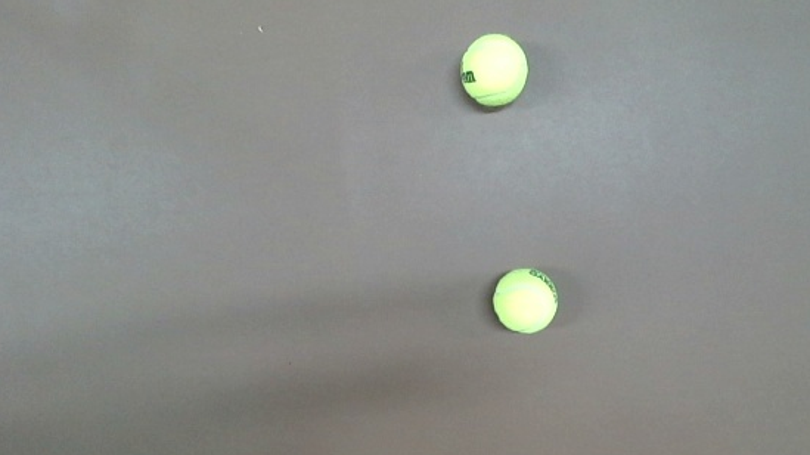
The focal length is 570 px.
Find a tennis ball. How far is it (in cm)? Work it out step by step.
Pixel: (493, 61)
Edge pixels: (494, 34), (494, 107)
Size in the image = 107 - 34 = 73 px
Actual size ≈ 6.8 cm
Distance from the camera = focal length * actual size / size in the image = 570 * 6.8 / 73 = 53.1 cm
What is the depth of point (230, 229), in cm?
63.7
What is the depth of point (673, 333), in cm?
64.1
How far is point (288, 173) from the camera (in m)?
0.63
